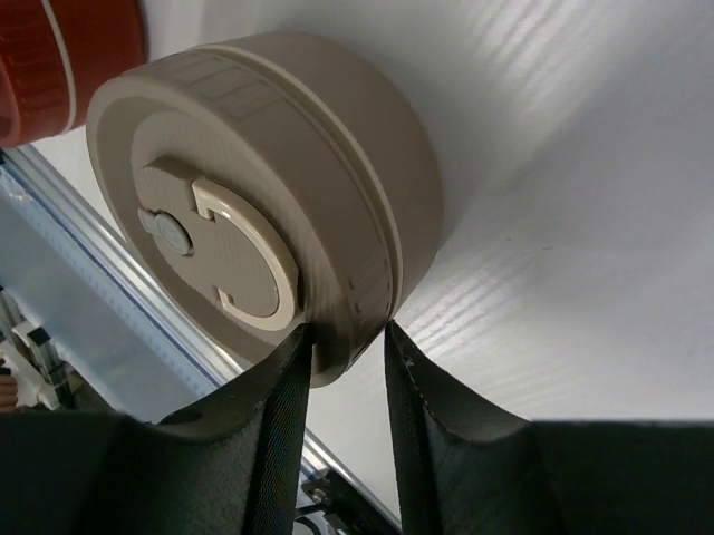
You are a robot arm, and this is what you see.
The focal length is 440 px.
Which of the surface at (526,38) and the surface at (252,299) is at the greater distance from the camera? Answer: surface at (252,299)
Looking at this photo, what's the depth of the surface at (129,27)? In metres, please. Digits only. Answer: 0.184
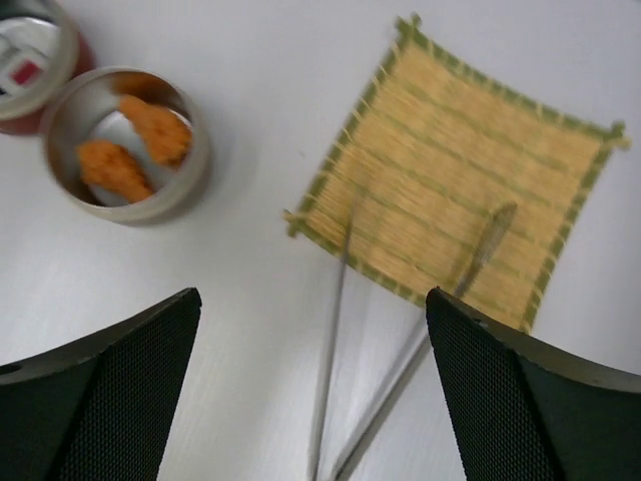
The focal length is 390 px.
Which of the surface at (175,119) and the surface at (592,446) is at the greater distance from the camera? Answer: surface at (175,119)
Looking at this photo, what's the depth of the surface at (152,436)? In metres, please. Digits only. Answer: 0.111
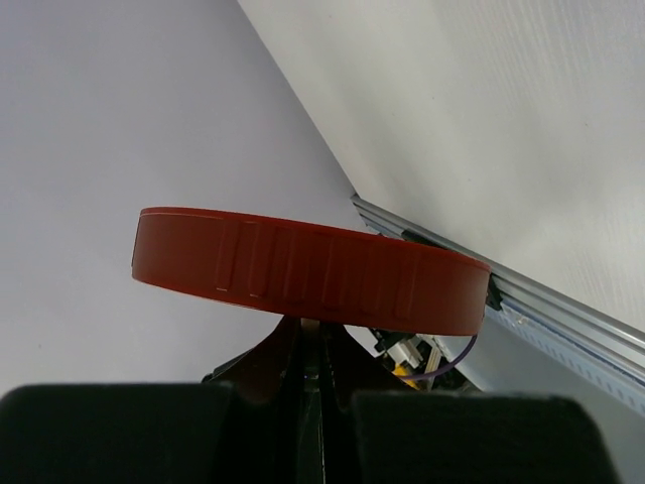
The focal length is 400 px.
Which of the surface at (406,162) and the surface at (244,128) is at the greater distance from the camera? Answer: surface at (244,128)
Looking at this photo, what's the depth of the surface at (490,175)? In metres, please. Digits only. Answer: 0.338
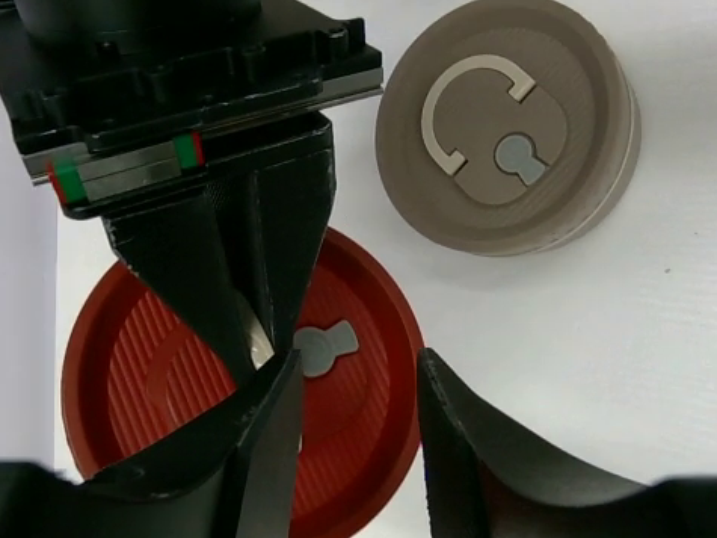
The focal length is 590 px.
Which of the surface at (124,41) and the surface at (400,86) is at the greater distance from the camera? Answer: surface at (400,86)
Looking at this photo, what's the depth of the surface at (409,499)? In metres, please. Digits only. Answer: 0.361
